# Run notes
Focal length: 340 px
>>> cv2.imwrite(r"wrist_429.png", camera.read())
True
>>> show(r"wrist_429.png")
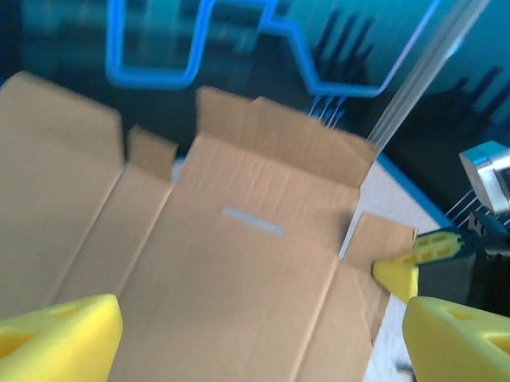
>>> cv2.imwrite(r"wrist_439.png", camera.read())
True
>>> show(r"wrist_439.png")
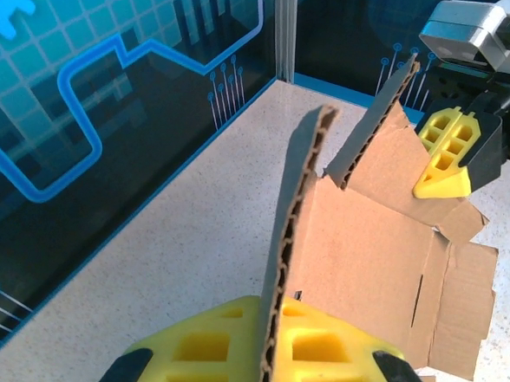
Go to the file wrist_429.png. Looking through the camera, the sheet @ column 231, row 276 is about 280 millimeters away.
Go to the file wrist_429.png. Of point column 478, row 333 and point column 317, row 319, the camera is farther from point column 317, row 319.
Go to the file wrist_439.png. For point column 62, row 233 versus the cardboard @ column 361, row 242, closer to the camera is the cardboard @ column 361, row 242.
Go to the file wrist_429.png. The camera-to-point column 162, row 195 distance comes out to 303 millimeters.
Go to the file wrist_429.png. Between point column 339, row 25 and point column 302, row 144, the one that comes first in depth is point column 302, row 144.
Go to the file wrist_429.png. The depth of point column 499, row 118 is 668 millimeters.
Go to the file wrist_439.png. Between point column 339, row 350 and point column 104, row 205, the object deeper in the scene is point column 104, row 205.
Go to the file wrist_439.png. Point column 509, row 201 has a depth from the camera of 611 millimeters.
